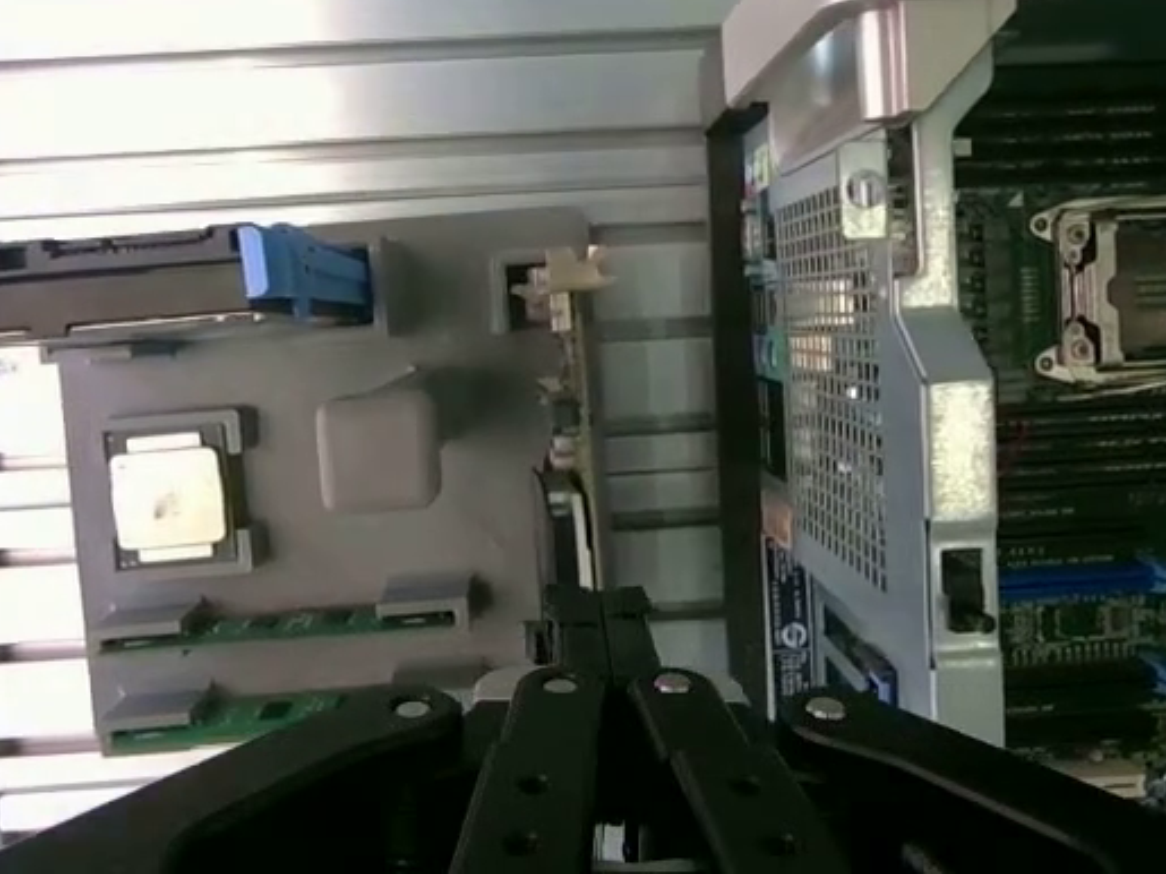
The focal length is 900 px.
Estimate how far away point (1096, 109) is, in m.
0.353
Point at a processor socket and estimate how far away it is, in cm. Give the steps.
Position in the image: (1158, 268)
Edge pixels: (1151, 197), (1157, 383)
Apparent size = √((1157 − 1151)² + (383 − 197)²) = 186 px
Actual size ≈ 7.5 cm
Depth = focal length × actual size ÷ apparent size = 900 × 7.5 ÷ 186 = 36.3 cm
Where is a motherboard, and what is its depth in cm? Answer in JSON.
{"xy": [1121, 193], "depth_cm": 35.5}
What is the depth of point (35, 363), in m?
0.365
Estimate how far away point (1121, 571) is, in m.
0.358
